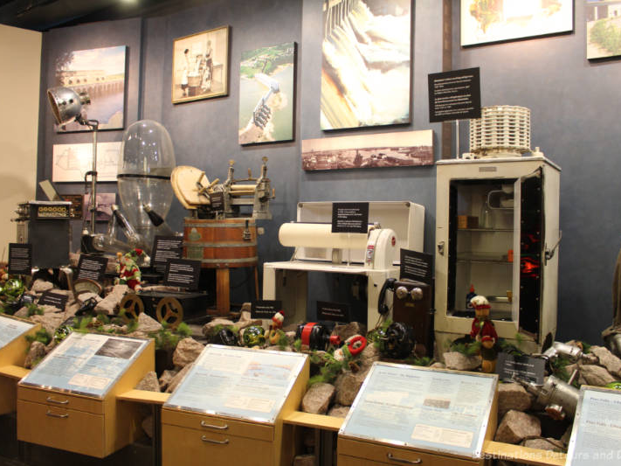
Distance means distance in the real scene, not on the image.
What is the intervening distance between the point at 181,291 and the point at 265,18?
327 cm

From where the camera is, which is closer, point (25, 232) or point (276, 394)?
point (276, 394)

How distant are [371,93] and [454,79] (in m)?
1.42

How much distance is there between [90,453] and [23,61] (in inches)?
255

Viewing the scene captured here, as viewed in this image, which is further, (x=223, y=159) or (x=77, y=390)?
(x=223, y=159)

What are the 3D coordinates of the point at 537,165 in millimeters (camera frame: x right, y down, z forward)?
(1376, -407, 3101)

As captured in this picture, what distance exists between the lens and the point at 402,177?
4705 millimetres

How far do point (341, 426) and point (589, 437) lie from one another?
2.94 ft

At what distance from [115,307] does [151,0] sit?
4.72 metres

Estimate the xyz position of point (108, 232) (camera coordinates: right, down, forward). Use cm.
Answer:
(-223, -1, 579)

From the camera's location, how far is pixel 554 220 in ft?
11.4

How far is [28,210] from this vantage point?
17.5 feet

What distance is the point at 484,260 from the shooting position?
3639mm

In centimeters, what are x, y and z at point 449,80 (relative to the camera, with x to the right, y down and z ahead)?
(94, -103, 347)

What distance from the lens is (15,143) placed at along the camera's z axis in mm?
7278

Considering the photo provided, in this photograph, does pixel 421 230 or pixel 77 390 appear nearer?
pixel 77 390

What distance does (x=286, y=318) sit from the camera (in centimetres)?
425

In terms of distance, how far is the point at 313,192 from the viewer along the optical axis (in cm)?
513

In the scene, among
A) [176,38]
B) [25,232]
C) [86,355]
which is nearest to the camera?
[86,355]

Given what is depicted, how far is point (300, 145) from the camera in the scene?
5.44 m

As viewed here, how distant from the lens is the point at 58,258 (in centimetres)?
529

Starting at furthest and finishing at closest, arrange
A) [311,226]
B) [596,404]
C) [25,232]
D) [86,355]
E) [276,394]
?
[25,232]
[311,226]
[86,355]
[276,394]
[596,404]

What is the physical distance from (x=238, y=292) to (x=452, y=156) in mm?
2796
